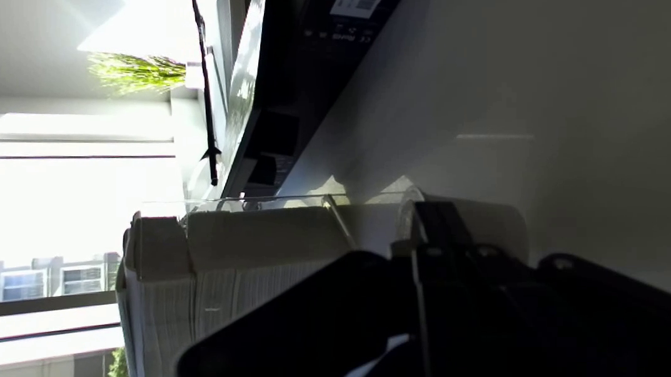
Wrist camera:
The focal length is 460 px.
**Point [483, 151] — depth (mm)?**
about 246 mm

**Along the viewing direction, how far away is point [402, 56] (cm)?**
about 32.6 cm

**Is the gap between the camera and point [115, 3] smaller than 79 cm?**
nope

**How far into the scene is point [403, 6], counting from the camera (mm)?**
about 321 mm

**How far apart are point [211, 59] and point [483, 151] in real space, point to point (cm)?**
about 113.1 cm

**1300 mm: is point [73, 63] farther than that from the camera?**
yep

